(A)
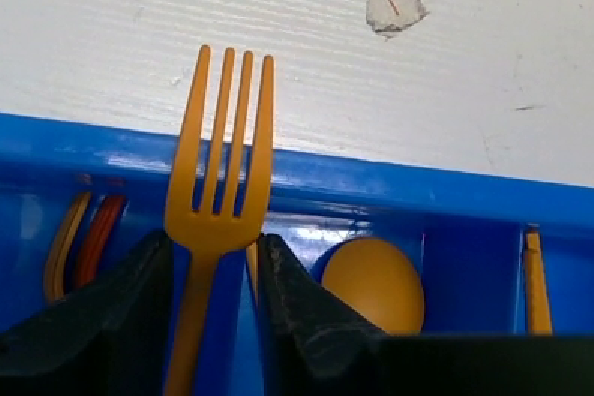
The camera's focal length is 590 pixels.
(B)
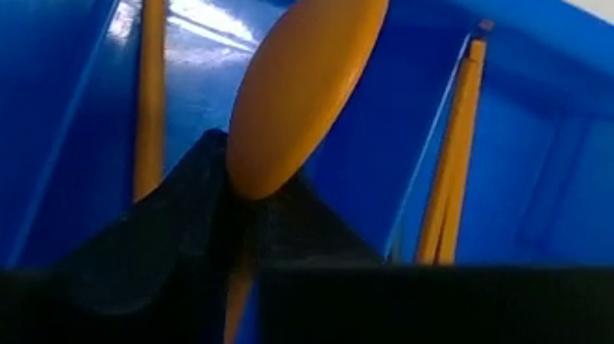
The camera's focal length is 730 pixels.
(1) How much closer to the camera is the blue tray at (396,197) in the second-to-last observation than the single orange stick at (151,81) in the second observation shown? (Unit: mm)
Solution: 72
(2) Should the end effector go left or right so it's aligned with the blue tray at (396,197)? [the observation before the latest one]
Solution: right
